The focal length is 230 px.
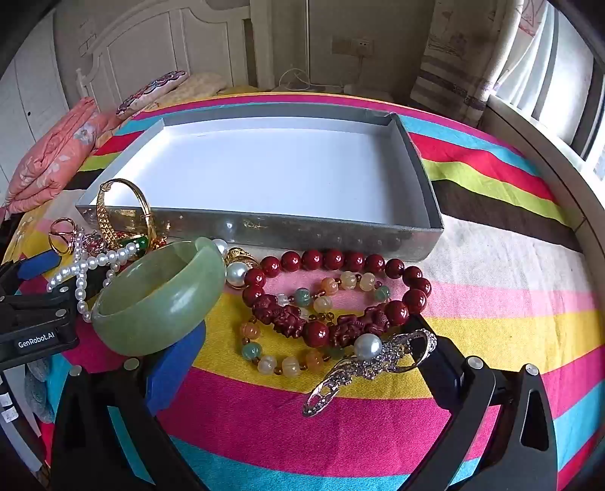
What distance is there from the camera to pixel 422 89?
0.557 meters

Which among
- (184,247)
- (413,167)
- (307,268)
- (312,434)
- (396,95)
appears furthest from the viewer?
(396,95)

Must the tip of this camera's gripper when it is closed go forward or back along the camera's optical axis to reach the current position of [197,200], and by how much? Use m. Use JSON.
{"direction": "forward", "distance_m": 0.037}

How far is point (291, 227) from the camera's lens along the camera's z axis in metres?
0.125

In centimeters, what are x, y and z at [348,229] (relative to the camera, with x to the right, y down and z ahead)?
(2.3, -1.1, 11.8)

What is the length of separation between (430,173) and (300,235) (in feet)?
0.502

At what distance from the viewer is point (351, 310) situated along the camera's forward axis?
118mm

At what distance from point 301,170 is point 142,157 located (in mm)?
196

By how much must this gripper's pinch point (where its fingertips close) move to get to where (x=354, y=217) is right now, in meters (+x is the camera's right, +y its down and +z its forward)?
(0.033, -0.058, 0.025)

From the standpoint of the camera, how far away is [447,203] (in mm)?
166

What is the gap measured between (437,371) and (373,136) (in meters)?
0.231

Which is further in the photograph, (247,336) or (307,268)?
(307,268)

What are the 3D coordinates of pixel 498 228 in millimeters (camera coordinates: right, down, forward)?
(173, -19, 154)

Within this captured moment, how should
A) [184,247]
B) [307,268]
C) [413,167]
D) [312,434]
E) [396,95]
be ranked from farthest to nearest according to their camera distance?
[396,95], [413,167], [307,268], [184,247], [312,434]

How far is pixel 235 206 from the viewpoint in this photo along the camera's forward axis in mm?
163

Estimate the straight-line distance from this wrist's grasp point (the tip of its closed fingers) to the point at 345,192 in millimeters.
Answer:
94

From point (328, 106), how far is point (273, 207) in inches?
5.71

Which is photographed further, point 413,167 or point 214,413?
point 413,167

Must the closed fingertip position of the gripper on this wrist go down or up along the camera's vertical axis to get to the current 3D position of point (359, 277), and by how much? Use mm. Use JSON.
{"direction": "up", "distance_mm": 21}

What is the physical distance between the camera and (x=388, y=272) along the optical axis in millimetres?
125

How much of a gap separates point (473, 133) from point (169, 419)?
49.8cm

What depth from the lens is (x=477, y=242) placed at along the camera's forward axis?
14.4 cm

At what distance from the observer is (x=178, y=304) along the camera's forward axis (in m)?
0.071

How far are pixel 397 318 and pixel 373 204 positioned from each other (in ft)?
0.297

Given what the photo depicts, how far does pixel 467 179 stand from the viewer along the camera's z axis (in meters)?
0.189

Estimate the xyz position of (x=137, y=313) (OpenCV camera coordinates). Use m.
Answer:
(-0.057, 0.022, 0.062)

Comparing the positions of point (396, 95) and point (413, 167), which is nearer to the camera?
point (413, 167)
